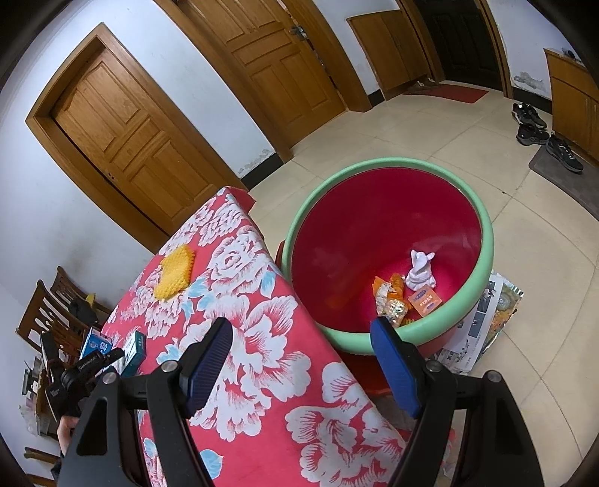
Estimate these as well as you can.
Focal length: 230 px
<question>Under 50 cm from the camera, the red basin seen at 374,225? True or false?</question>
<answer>true</answer>
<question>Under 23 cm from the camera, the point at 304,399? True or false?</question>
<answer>true</answer>
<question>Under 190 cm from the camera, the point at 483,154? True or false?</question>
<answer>true</answer>
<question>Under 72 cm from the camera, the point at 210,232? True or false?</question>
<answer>true</answer>
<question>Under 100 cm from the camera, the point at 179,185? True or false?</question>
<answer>false</answer>
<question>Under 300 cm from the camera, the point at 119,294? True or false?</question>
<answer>true</answer>
